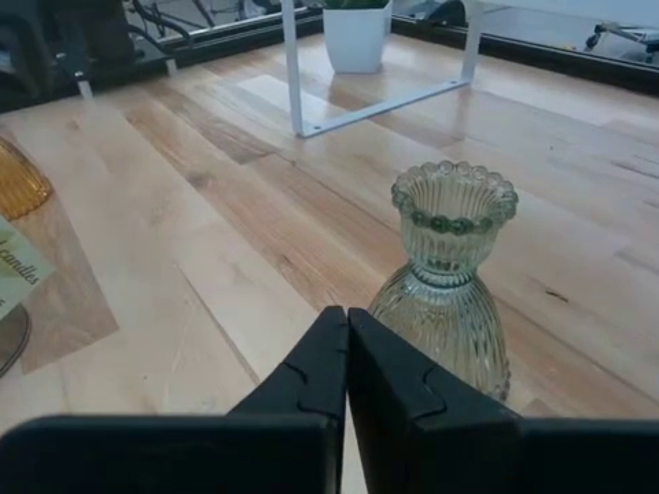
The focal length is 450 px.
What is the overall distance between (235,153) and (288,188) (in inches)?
3.10

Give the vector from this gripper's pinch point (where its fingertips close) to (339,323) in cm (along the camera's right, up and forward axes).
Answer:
(-0.3, 0.4, -1.6)

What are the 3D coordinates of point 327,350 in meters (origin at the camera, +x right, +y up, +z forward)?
(0.000, -0.018, 0.080)

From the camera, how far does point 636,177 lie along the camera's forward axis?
1.034ft

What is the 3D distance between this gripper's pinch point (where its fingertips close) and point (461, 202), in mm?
60

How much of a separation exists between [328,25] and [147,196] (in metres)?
0.294

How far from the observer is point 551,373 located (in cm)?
19.3

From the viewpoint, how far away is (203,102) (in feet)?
1.527

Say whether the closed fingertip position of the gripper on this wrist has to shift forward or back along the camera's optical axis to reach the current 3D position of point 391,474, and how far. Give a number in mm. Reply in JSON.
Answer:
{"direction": "back", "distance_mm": 41}

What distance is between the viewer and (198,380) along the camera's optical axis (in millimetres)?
195

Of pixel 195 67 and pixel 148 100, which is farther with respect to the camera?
pixel 195 67

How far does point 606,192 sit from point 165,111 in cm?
39.3

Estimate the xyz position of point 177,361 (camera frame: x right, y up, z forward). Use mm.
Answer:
(-70, -53, 203)

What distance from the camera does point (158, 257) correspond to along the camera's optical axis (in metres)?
0.265

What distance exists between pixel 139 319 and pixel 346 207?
14.5cm

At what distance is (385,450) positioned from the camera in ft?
0.237

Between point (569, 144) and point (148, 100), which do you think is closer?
point (569, 144)

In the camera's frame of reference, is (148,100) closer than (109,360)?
No

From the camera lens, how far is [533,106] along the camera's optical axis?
0.420 metres

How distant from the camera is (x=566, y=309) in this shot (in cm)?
22.2

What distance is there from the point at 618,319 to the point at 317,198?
0.184m

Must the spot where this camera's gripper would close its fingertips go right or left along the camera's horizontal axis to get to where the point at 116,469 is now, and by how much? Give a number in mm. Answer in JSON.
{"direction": "left", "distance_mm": 22}

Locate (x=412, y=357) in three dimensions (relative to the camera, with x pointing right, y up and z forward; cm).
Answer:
(1.4, -1.9, 7.8)

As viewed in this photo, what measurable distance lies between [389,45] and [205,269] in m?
0.462

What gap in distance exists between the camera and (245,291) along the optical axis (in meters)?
0.239

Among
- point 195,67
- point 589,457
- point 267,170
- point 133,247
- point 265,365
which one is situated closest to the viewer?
point 589,457

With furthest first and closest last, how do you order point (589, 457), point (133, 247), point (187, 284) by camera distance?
point (133, 247) → point (187, 284) → point (589, 457)
